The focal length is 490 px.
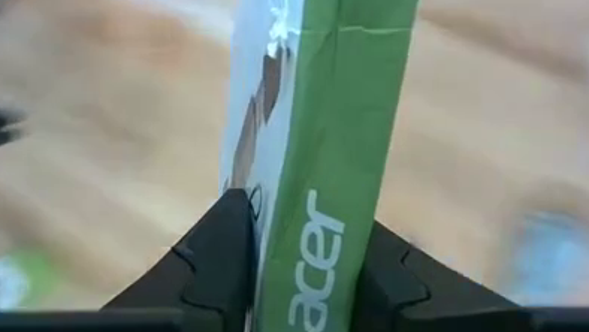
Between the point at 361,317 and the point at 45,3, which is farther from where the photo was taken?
the point at 45,3

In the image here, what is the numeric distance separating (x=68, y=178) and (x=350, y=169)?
0.316m

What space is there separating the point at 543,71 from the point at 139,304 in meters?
0.237

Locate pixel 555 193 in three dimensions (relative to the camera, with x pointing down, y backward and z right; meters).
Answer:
(0.013, -0.248, 0.123)

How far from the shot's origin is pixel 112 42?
30.8cm

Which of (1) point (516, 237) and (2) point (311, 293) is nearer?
(2) point (311, 293)

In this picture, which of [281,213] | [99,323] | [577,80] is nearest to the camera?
[99,323]

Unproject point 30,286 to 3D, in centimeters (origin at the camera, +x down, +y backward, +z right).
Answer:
(8.2, -31.6, -17.8)

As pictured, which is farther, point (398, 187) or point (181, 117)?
point (181, 117)

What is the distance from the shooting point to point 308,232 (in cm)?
6.8

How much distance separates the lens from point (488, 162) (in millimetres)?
254

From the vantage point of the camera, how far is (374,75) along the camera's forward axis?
63 mm

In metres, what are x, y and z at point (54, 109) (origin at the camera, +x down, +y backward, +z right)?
(-0.040, -0.329, -0.171)

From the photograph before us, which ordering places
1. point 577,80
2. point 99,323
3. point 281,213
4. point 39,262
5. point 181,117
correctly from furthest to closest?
point 39,262 → point 181,117 → point 577,80 → point 281,213 → point 99,323

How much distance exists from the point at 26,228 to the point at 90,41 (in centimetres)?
15.1

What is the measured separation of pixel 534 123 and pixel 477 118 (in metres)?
0.025

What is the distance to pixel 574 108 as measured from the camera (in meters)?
0.241

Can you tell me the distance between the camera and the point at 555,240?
248mm

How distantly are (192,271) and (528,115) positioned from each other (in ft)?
0.731

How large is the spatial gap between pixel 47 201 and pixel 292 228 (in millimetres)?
328

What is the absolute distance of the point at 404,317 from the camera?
6.3cm

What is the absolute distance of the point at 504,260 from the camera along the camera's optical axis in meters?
0.257

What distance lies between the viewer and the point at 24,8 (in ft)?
1.074
